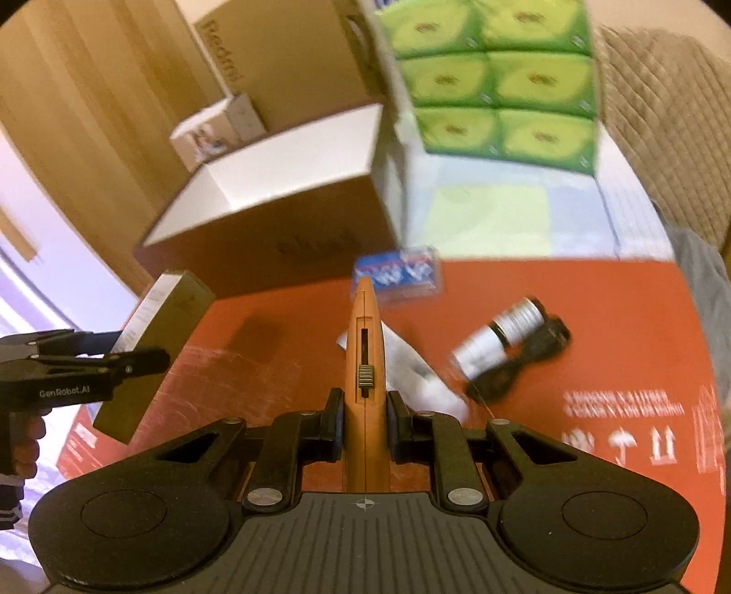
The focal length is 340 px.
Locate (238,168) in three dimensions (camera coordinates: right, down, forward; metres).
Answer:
(-0.219, -0.257, 0.529)

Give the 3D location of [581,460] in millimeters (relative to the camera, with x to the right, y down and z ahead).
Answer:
(49, 33, 61)

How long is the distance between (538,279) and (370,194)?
174 mm

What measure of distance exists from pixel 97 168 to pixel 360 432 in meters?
0.63

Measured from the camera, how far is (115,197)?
463 millimetres

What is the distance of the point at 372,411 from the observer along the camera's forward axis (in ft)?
0.39

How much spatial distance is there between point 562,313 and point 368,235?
194 mm

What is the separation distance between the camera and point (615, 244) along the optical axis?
0.908ft

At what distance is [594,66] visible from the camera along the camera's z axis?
0.757ft

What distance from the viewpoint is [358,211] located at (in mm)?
304

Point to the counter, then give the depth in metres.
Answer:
(593, 329), 0.240 metres

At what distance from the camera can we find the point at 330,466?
0.25 m

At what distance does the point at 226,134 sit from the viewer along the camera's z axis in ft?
1.67

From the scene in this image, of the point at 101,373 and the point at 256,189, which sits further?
the point at 256,189

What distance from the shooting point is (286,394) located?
1.001 feet

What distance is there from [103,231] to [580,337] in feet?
2.24

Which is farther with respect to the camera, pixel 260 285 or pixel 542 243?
pixel 260 285

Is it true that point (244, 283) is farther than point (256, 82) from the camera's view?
No
